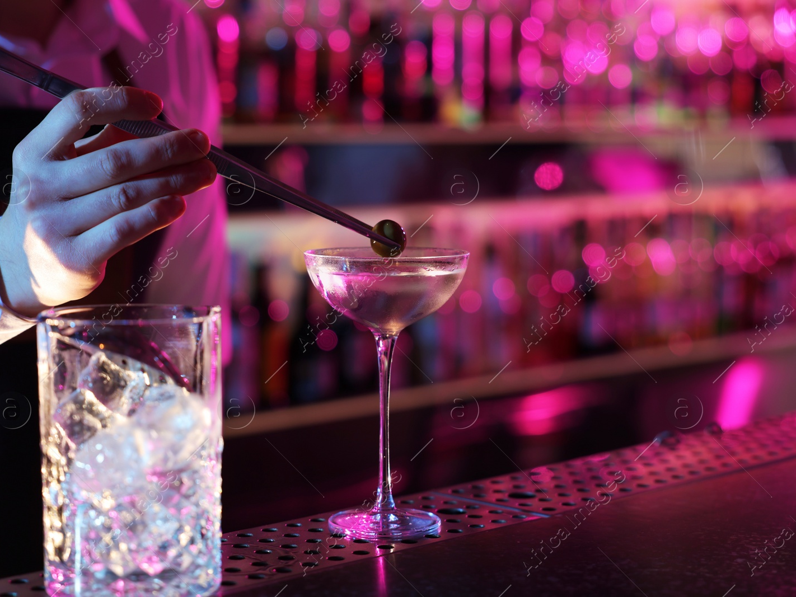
> Is the martini glass seen at (385, 317) or the glass stem the larger object? Reply in plain English.
The martini glass.
> In three-dimensional space, how far apart are the metal tongs seen at (143, 128) and the martini glass seen at (385, 317)? Reply in plain English.
approx 0.171 metres
> How far does the camera sit from the glass stem? Reply in plain English.
I'd say 0.746 metres.
